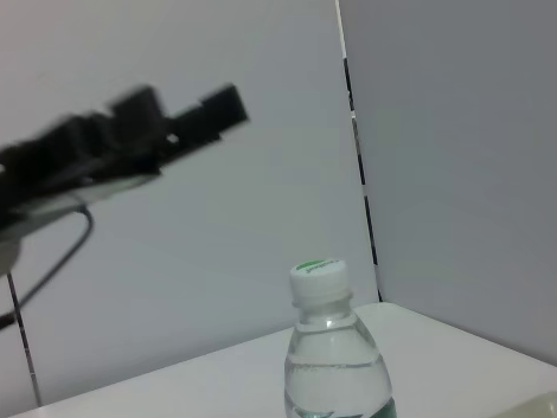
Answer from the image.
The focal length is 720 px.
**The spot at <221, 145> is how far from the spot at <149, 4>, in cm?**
17cm

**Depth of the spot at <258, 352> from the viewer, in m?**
0.78m

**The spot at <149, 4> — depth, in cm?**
76cm

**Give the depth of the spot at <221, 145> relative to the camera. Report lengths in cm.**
80cm

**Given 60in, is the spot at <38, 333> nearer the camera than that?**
yes

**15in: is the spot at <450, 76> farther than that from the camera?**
yes

